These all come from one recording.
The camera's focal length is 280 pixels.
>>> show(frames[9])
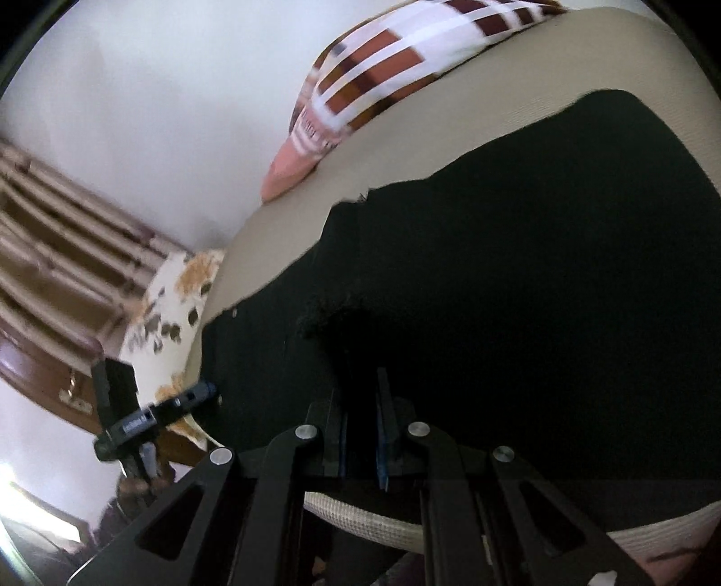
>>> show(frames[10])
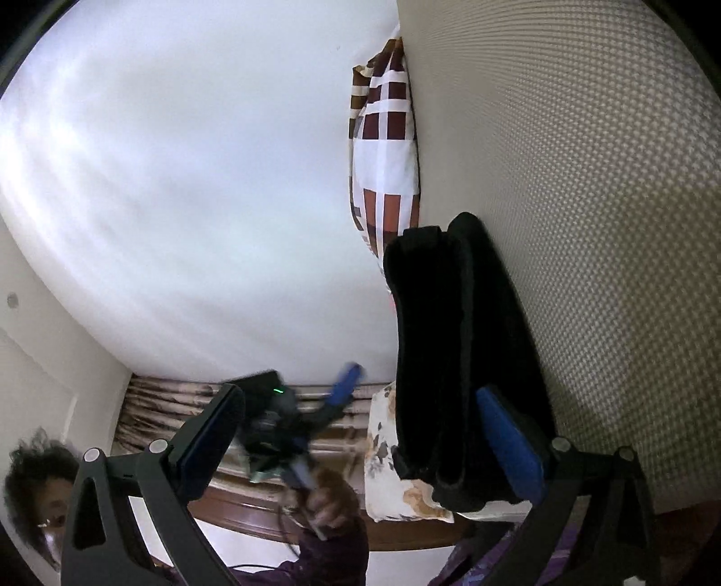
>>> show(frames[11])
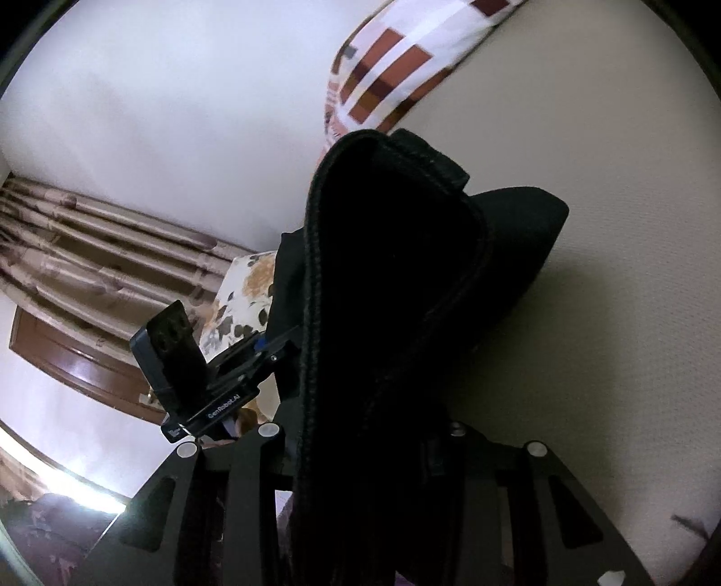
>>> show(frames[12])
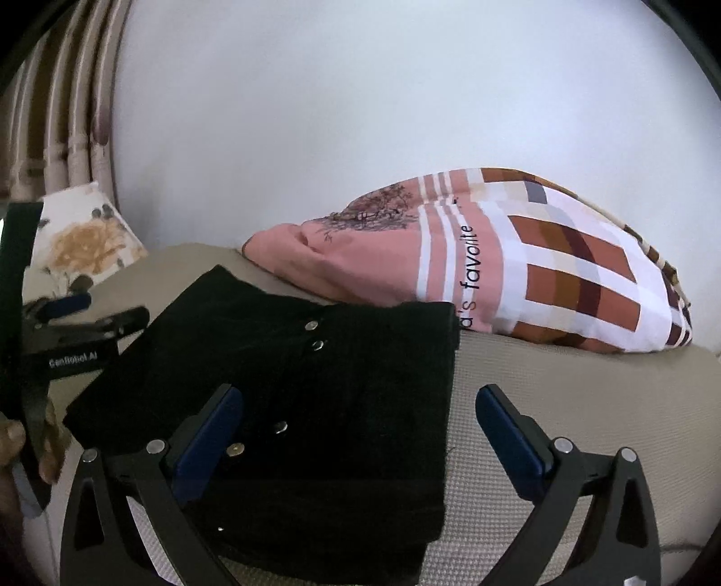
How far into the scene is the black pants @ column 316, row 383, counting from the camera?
Depth: 0.155 metres.
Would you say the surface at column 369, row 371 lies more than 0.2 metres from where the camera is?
No
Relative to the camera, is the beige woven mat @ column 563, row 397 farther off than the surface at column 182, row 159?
No
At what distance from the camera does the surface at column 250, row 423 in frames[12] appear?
Depth: 0.136 metres.
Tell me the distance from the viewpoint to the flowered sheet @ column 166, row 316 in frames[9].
Roughly 0.730 metres.
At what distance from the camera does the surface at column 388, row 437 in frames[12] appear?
0.118 metres, roughly.
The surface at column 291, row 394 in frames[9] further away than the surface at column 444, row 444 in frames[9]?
Yes
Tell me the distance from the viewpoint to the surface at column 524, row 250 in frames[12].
0.221 metres from the camera.
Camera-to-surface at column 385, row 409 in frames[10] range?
Depth: 1.161 metres.
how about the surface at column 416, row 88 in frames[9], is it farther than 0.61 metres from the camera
No
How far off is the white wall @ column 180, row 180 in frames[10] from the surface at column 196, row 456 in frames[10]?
Close to 0.860 metres.
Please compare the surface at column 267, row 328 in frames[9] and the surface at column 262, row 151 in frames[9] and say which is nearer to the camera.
Looks like the surface at column 267, row 328 in frames[9].
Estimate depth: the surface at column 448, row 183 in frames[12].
0.372 metres.
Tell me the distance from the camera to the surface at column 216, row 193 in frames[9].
I'd say 0.848 metres.
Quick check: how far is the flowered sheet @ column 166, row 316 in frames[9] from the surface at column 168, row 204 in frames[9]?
The distance is about 0.519 metres.
